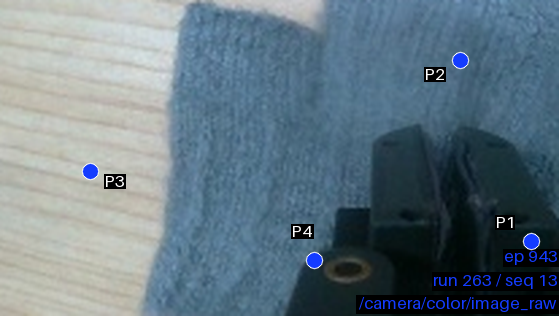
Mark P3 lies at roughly 0.146 m from the camera.
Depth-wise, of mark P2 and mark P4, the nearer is mark P4.
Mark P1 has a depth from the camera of 0.071 m.
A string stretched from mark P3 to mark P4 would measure 0.086 m.
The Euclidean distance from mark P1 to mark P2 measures 0.044 m.
